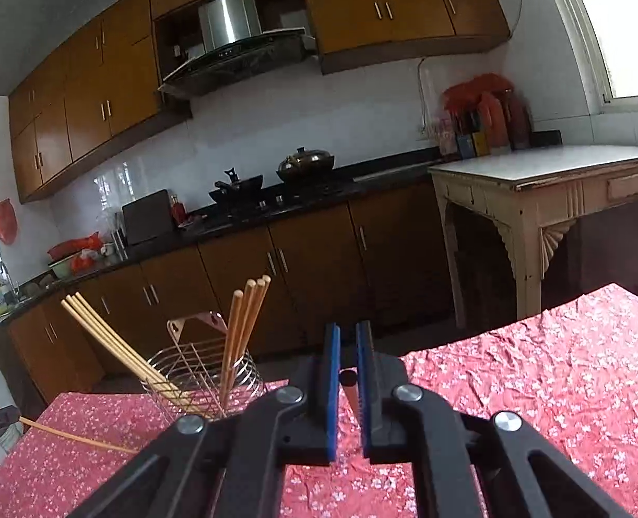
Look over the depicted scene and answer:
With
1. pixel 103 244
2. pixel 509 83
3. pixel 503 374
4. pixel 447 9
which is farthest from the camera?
pixel 103 244

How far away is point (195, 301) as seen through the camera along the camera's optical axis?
5.121 feet

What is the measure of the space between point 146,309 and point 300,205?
104.1 centimetres

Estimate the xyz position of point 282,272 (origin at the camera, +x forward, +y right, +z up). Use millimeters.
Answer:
(1495, -172, -61)

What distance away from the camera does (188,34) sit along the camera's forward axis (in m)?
1.630

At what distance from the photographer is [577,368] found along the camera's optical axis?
11.32 inches

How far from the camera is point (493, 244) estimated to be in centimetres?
115.0

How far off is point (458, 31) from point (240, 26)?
3.863ft

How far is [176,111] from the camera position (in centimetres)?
162.4

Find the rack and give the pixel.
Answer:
[202,381]

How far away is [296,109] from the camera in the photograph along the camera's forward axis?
1.795 meters

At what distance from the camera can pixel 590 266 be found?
118.7 centimetres

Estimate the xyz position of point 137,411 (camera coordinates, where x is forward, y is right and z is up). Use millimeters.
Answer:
(451, -325, -265)

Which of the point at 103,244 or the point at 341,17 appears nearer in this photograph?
the point at 341,17

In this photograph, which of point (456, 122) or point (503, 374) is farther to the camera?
point (456, 122)

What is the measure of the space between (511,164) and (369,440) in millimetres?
983

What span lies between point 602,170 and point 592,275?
100.9cm

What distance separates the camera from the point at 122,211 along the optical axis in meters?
1.991
